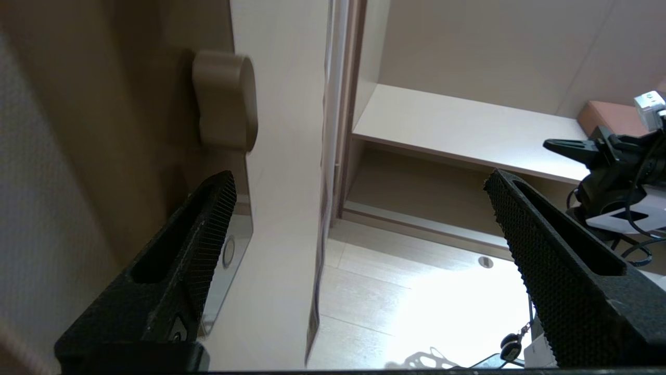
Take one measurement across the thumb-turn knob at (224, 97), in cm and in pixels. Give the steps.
Real span ≈ 3.4 cm
Edge pixels: (221, 52), (228, 150)
Span in pixels = sqrt((228 - 221)^2 + (150 - 52)^2) = 98 px
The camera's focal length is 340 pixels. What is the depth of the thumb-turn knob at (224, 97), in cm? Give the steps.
Depth = focal length * real span / span in pixels = 340 * 3.4 / 98 = 11.8 cm
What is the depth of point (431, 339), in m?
1.042
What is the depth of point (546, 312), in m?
0.088
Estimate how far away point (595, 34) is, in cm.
113.4
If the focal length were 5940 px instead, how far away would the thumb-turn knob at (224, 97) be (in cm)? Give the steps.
Depth = focal length * real span / span in pixels = 5940 * 3.4 / 98 = 206.1 cm
